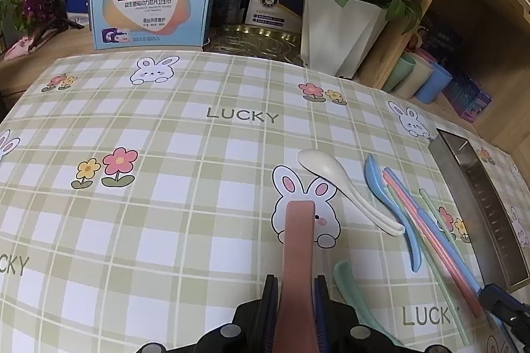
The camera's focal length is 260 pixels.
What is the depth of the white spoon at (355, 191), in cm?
29.8
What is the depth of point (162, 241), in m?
0.206
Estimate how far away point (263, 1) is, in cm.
49.4
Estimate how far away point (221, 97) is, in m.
0.322
